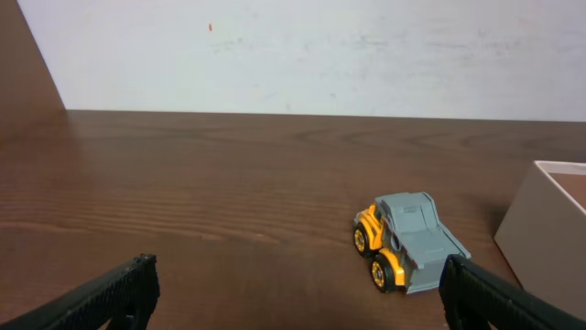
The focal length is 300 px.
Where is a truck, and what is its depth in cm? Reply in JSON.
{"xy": [407, 242], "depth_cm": 24.3}
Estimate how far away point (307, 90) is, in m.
0.593
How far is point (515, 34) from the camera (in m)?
0.501
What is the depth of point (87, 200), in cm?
39.0
